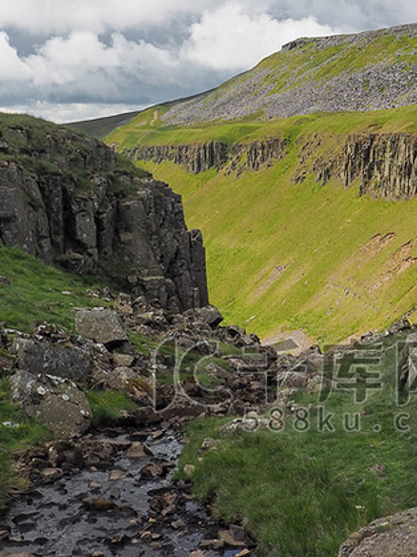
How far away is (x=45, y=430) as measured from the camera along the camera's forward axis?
24.9 meters

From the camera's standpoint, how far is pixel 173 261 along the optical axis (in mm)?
56827

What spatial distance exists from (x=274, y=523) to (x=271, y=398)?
1487 centimetres

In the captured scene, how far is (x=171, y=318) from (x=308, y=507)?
31048 millimetres

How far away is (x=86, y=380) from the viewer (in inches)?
1177

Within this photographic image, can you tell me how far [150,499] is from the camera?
67.4 ft

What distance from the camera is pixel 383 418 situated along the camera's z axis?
23.0 m

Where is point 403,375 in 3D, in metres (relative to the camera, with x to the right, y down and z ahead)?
(7.97, 3.97, 26.34)

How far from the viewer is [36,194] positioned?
49562 mm

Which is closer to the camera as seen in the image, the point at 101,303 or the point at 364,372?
the point at 364,372

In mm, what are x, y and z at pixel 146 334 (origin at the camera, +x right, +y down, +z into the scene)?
(-3575, 3507, 40873)

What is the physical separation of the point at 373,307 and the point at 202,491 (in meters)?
59.0

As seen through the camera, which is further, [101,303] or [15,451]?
[101,303]

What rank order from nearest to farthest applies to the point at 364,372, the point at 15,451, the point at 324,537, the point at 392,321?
the point at 324,537 < the point at 15,451 < the point at 364,372 < the point at 392,321

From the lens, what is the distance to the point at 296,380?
31.1m

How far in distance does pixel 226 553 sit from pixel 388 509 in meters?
4.48

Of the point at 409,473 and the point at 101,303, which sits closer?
the point at 409,473

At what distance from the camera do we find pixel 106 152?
61.0 m

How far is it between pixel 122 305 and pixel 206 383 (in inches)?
565

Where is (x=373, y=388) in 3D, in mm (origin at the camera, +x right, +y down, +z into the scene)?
(6896, 4607, 26915)

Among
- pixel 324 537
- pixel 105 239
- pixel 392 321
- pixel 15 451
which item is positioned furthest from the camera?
pixel 392 321

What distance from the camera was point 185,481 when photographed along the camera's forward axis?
21914 millimetres

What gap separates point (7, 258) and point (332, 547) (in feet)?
110
